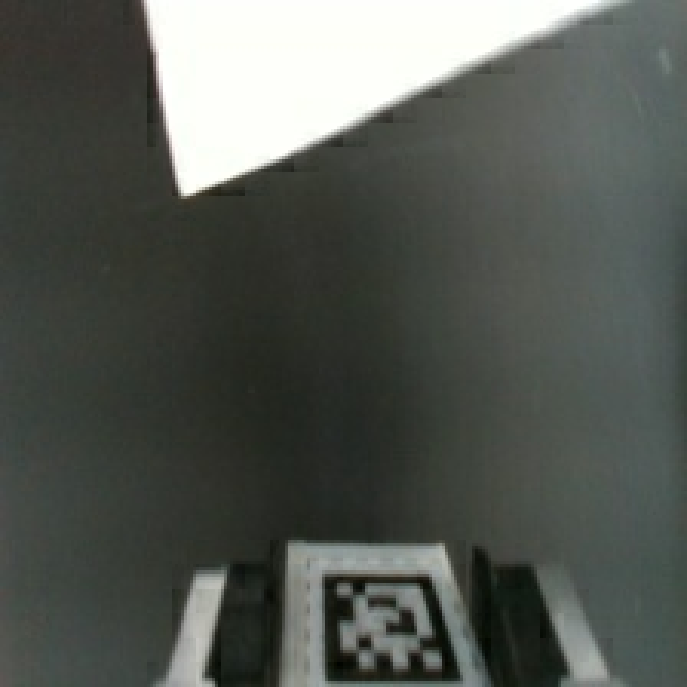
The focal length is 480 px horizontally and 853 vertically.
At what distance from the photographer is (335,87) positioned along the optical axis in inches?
4.08

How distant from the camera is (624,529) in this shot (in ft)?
0.38

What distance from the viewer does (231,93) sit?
0.335 ft

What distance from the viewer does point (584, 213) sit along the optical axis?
0.11 metres

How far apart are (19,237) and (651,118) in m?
0.14

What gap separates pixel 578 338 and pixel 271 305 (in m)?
0.07

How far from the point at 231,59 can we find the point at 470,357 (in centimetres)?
6.4

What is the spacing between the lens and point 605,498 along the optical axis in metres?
0.12

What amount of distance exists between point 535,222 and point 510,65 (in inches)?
0.79

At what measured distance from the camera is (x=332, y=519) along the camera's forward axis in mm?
112

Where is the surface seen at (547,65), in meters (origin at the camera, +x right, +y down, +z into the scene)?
(0.044, -0.034, 0.107)

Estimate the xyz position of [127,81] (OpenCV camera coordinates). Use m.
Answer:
(-0.046, -0.030, 0.101)

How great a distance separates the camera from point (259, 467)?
0.11 metres

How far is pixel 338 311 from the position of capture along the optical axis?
108 millimetres

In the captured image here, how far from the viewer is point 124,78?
101 millimetres

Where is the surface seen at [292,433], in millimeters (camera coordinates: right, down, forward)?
(-13, 12, 109)

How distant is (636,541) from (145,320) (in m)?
0.12
